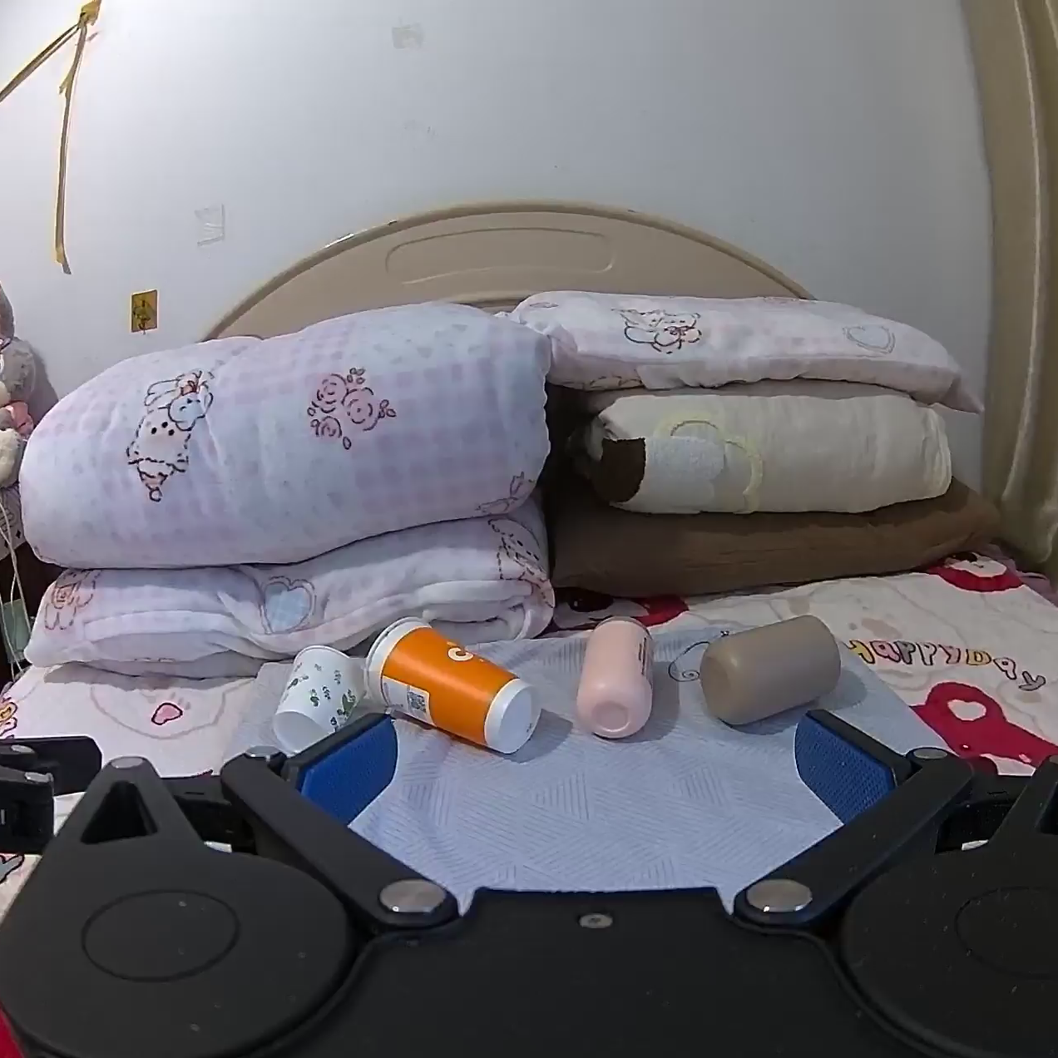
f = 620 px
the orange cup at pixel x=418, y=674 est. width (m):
0.067
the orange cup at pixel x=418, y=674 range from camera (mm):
487
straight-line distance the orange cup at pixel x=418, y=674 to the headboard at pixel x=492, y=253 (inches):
32.0
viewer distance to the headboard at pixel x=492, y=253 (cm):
97.5
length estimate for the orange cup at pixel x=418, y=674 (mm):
154
